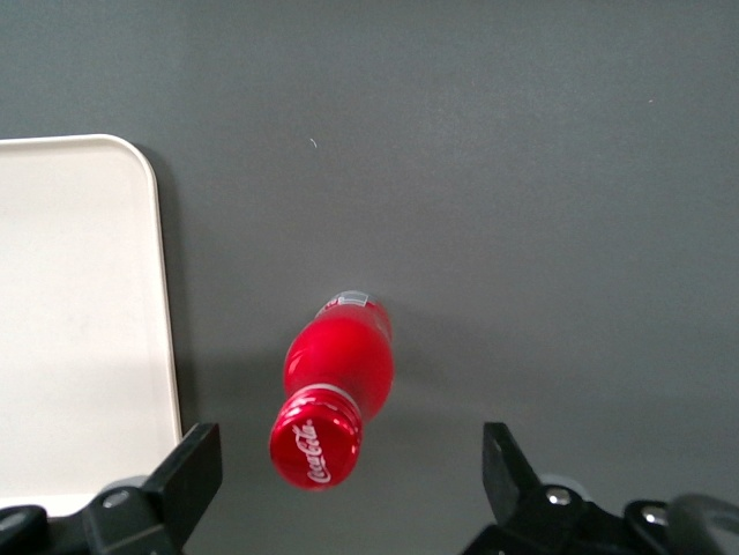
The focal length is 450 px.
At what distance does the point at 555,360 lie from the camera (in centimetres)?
31.9

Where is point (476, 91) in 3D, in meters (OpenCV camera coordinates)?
(0.069, -0.127, 0.304)

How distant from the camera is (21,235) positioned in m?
0.312

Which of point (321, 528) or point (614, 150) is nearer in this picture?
point (614, 150)

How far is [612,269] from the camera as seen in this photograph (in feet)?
1.029

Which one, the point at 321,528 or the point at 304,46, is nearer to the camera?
the point at 304,46

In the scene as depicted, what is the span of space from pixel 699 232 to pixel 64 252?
450mm

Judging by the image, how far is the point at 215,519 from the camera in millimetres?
330

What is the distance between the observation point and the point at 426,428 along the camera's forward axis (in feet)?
1.063

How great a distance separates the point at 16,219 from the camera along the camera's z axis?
311 mm

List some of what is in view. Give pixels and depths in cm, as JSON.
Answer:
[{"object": "bottle", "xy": [336, 383], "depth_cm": 15.7}]

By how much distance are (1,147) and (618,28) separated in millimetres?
431

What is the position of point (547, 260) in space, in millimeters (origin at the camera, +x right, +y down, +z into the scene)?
(122, -12, 313)

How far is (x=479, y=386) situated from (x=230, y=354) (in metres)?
0.181

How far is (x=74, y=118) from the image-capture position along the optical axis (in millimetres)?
305

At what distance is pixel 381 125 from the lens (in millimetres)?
306

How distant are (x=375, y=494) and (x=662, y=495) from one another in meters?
0.213
